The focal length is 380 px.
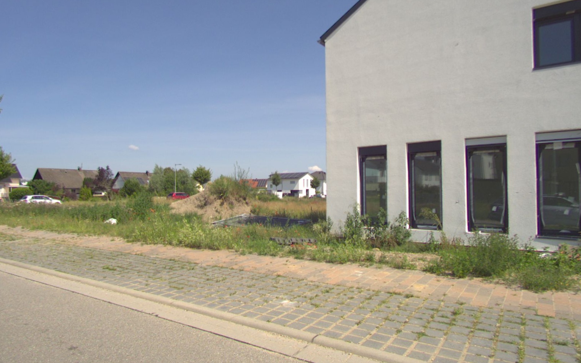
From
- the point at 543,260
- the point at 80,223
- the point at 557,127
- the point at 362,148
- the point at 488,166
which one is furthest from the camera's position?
the point at 80,223

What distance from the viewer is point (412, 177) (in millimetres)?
10630

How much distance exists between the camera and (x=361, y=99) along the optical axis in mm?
11259

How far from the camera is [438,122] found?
397 inches

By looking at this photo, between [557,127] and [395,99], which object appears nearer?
[557,127]

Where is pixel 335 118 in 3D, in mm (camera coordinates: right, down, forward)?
(1331, -1867, 11700)

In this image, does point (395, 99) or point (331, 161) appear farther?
point (331, 161)

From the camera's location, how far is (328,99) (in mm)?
11851

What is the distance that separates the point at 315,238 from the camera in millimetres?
10728

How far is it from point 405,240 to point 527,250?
13.9 feet

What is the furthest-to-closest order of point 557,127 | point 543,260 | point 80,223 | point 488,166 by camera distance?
point 80,223 > point 488,166 > point 557,127 > point 543,260

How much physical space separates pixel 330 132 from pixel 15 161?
39187 millimetres

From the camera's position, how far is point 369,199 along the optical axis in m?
11.4

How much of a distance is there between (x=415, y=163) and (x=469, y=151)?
1333mm

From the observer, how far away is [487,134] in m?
9.57

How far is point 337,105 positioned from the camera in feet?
38.2

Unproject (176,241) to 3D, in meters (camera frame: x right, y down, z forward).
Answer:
(-2.87, 1.47, 9.41)

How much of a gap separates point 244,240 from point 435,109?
5870 millimetres

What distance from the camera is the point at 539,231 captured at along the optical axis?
8.95 metres

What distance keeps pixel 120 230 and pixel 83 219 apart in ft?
15.9

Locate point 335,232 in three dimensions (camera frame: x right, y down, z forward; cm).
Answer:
(133, 148, 1158)

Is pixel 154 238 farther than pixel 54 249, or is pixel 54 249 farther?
pixel 154 238

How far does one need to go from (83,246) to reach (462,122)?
9.99m
